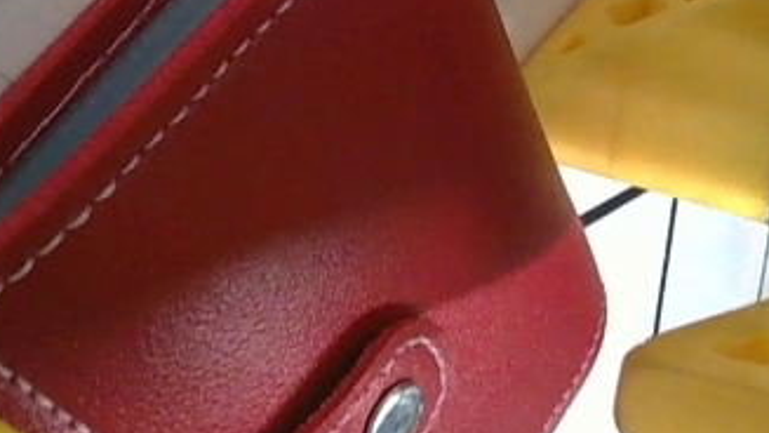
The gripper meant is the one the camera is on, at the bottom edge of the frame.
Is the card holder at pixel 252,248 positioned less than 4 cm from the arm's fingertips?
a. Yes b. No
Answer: a.
